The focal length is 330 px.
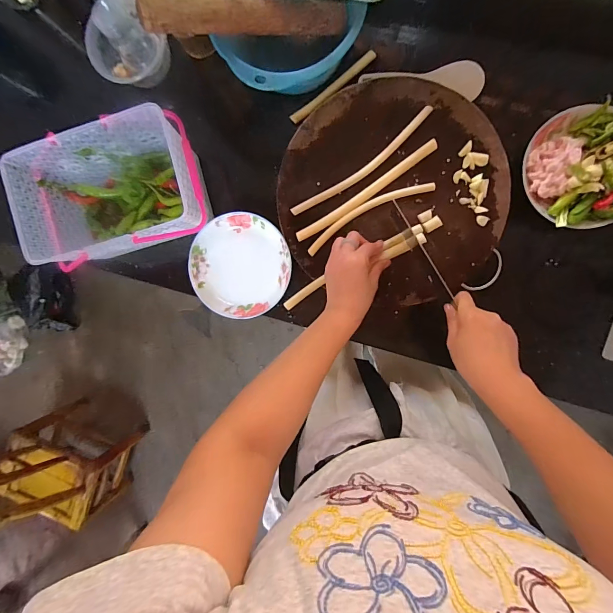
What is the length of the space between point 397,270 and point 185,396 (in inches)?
50.37

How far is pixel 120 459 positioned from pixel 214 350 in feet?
1.851

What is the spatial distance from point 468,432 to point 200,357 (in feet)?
3.967

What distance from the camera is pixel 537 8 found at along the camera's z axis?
50.0 centimetres

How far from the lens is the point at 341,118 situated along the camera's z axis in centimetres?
51.7

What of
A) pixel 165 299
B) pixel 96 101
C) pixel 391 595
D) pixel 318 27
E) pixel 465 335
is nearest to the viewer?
pixel 391 595

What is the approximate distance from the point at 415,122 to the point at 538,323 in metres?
0.376

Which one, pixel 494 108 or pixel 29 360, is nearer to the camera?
pixel 494 108

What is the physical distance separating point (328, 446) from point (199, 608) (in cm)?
25.8

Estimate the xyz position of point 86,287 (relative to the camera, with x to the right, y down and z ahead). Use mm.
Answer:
(-959, -88, 1462)

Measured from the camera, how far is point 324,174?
1.732 ft

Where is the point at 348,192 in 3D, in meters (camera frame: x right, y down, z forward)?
(0.067, -0.183, 0.525)

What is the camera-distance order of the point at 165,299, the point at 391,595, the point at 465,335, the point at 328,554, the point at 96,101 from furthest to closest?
the point at 165,299 → the point at 96,101 → the point at 465,335 → the point at 328,554 → the point at 391,595

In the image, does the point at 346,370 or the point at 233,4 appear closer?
the point at 233,4

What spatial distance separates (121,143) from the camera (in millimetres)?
512

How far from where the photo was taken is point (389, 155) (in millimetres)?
509

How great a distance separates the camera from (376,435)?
1.406ft

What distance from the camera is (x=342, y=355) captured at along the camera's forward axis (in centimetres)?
70.6

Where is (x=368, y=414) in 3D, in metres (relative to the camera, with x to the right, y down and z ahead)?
(0.082, 0.144, 0.453)

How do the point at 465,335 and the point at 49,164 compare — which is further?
the point at 49,164

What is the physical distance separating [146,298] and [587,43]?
4.936 feet

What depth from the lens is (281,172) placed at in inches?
21.04

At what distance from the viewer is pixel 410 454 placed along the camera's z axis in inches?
14.13
